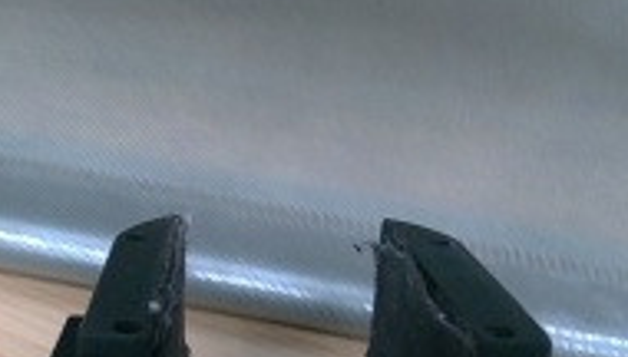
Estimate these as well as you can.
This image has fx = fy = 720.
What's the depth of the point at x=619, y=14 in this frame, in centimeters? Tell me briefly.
Seen from the camera, the point at x=619, y=14 lies at a depth of 21.2cm.
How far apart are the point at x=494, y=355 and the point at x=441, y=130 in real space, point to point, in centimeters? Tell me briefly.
The estimated distance from the point at x=441, y=130 to the point at x=494, y=355 is 10.1cm.
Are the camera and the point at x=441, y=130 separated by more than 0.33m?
No.
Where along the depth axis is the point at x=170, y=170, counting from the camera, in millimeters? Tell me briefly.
Looking through the camera, the point at x=170, y=170 is about 148mm away.
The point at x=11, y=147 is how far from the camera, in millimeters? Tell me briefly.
The estimated depth of the point at x=11, y=147 from the camera is 145mm.
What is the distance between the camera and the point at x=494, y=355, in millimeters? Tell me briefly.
From the viewpoint of this photo, the point at x=494, y=355 is 73mm away.
